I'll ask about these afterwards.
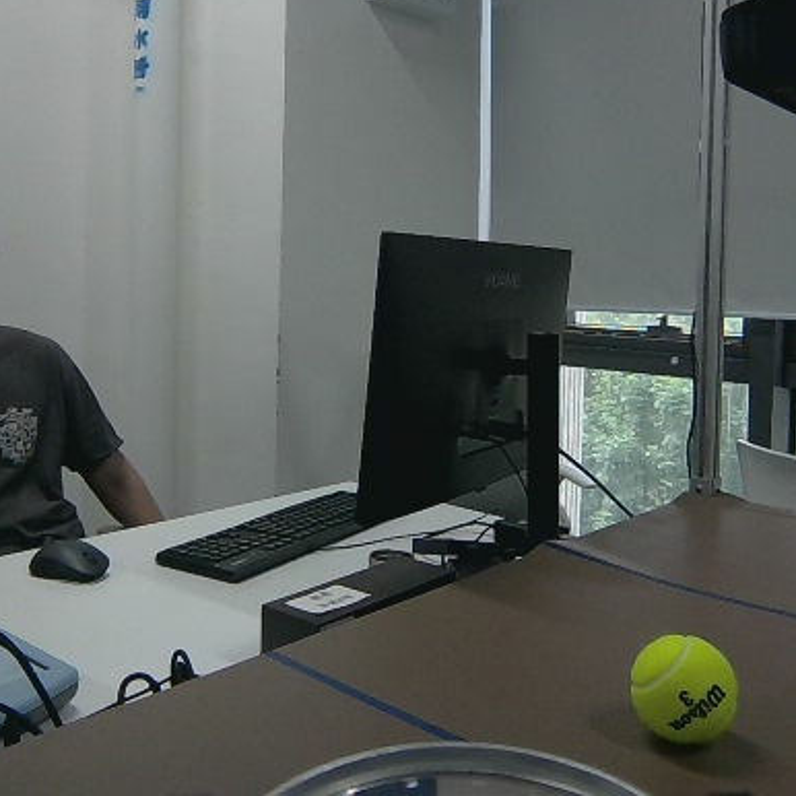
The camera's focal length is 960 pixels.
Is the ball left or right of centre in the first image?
right
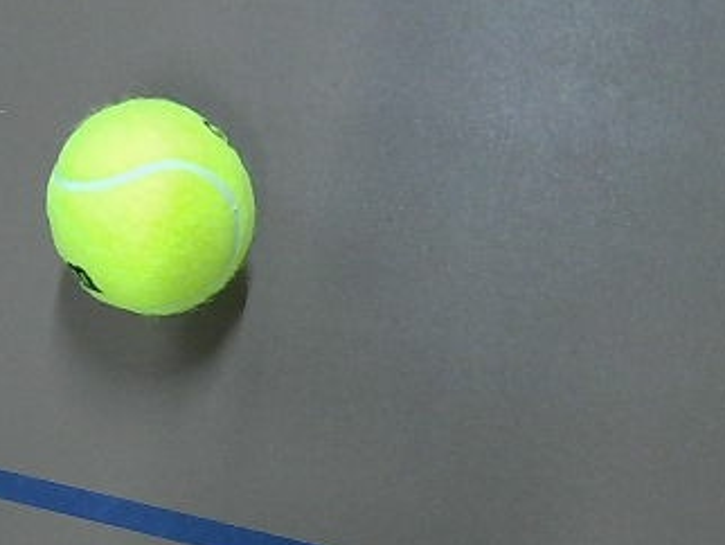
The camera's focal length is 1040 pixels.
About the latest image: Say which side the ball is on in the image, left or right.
left
